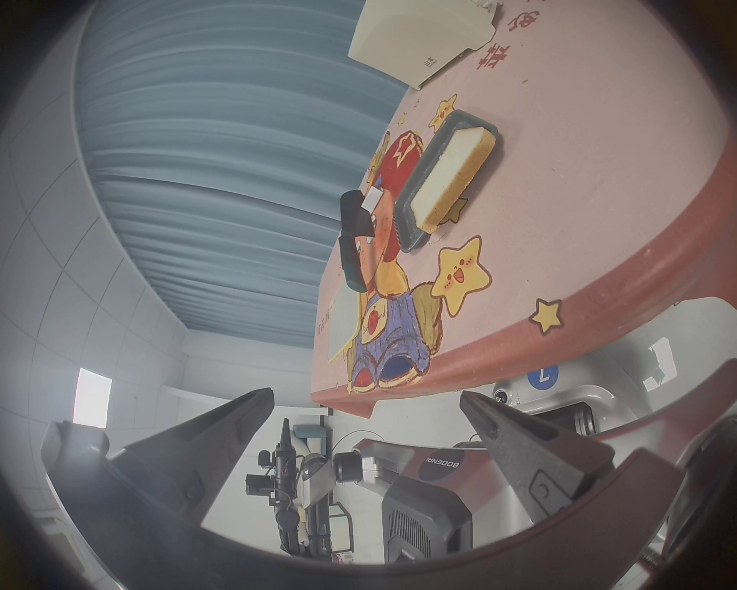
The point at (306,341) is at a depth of 325.7 centimetres.
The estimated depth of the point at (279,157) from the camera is 82.9 centimetres.
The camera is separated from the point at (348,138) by 78.4 centimetres.
